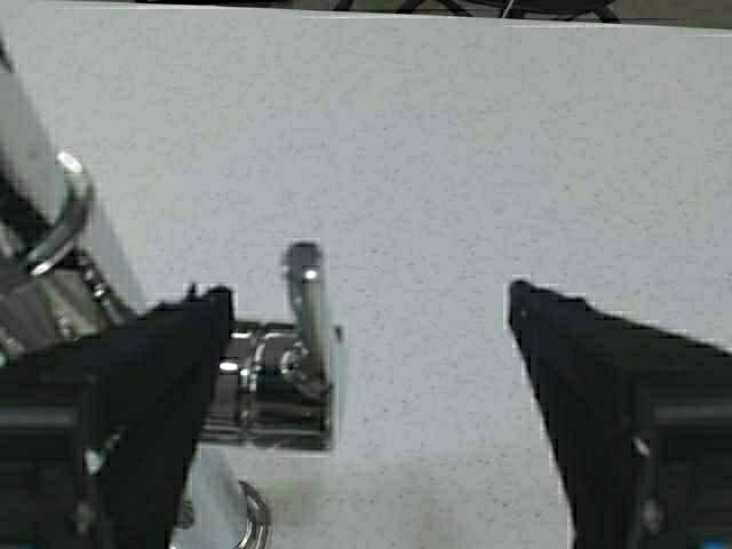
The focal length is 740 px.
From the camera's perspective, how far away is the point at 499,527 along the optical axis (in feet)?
1.242

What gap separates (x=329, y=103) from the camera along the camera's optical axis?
0.563 meters

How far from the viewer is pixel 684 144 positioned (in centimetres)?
53.8

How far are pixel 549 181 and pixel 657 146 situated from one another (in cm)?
8.9

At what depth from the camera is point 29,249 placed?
15.8cm

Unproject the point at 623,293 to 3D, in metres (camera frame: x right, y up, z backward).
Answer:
(0.142, -0.022, -0.463)

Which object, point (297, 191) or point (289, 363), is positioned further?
point (297, 191)

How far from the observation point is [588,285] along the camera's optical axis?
46.7 cm

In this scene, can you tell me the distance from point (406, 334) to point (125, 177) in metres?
0.227

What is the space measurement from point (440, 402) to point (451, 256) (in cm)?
10.4

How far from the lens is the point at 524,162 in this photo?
0.527m

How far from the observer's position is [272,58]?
59.4 centimetres

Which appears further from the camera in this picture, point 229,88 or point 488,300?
point 229,88

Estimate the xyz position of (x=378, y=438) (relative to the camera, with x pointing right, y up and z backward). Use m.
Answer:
(-0.011, -0.098, -0.400)

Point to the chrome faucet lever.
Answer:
(305, 315)

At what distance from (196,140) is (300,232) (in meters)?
0.121

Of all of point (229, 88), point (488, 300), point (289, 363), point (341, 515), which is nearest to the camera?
point (289, 363)

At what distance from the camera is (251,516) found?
37.4 cm
